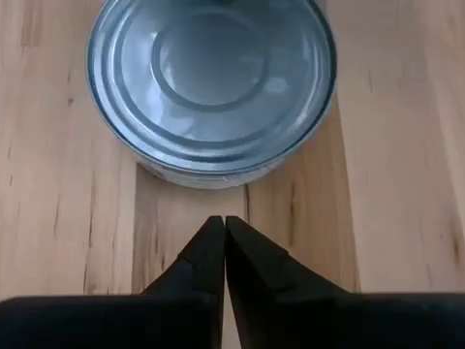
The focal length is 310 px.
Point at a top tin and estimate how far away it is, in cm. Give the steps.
Position in the image: (212, 69)
Endpoints: (90, 87), (333, 87)
Apparent span = 333 - 90 = 243 px
Real span ≈ 8.0 cm
Depth = focal length · real span / apparent span = 310 · 8.0 / 243 = 10.2 cm
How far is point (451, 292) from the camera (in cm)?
12.3
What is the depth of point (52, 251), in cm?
12.3
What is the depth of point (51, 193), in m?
0.13
